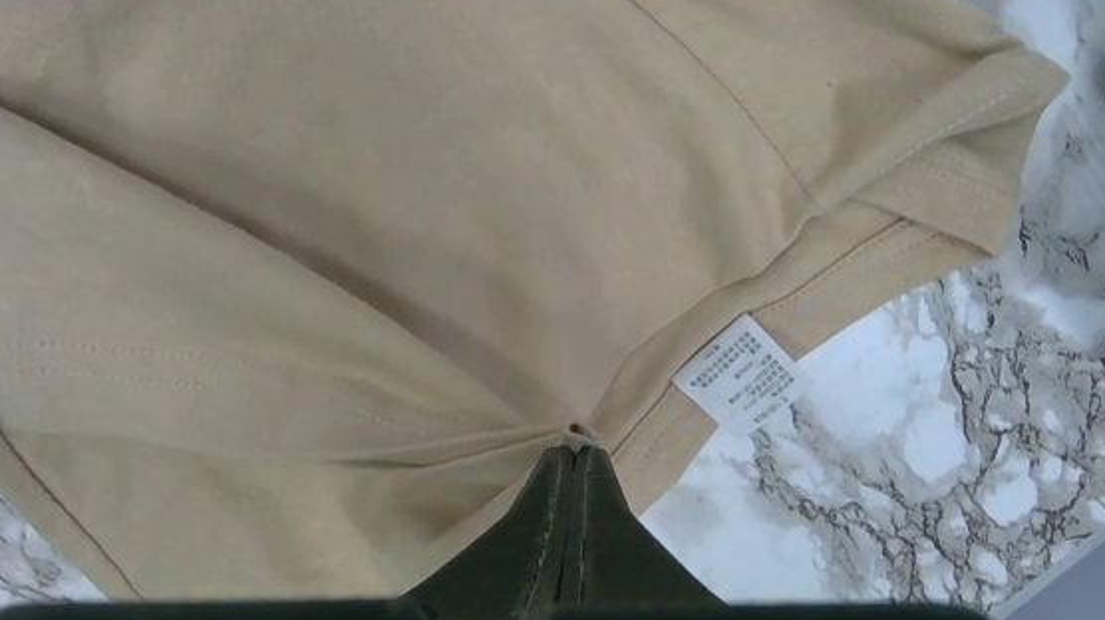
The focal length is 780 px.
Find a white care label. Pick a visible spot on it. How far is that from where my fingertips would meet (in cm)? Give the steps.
Where the fingertips would meet: pixel (577, 467), depth ≈ 14.9 cm
White care label: pixel (740, 372), depth ≈ 23.6 cm
Ahead = object depth - fingertip depth = 23.6 - 14.9 = 8.7 cm
Right of the fingertips ≈ 4.6 cm
Down from the fingertips ≈ -1.7 cm
Straight-line distance = √(ahead² + right² + down²) = √(8.7² + 4.6² + (-1.7)²) = 10.0 cm
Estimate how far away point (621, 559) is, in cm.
9.3
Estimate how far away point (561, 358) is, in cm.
23.0
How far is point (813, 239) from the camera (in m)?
0.231
